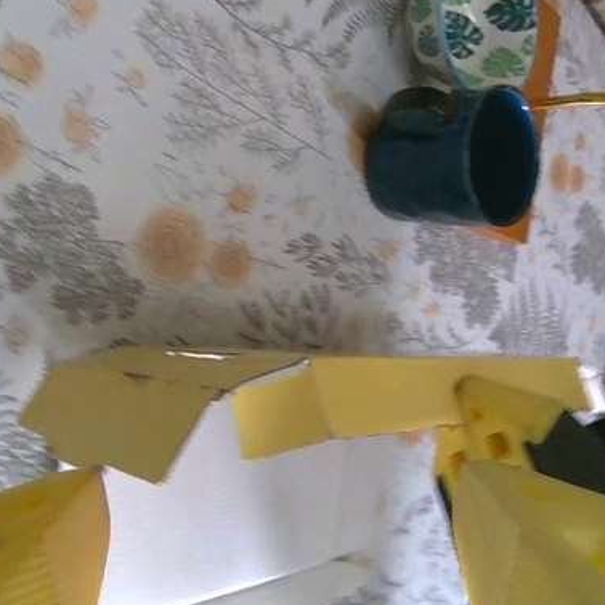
Q1. Say someone nudges the dark blue glossy mug straight away from the middle of the picture. Would it slide right or left?
A1. right

Q2. If this image were projected onto a see-through screen, is the round bowl located at (480,2) on the right or left for viewers behind the screen?
A2. left

Q3. Would the centre of the photo get closer to the dark blue glossy mug if the dark blue glossy mug were nudged slightly rightward?
A3. no

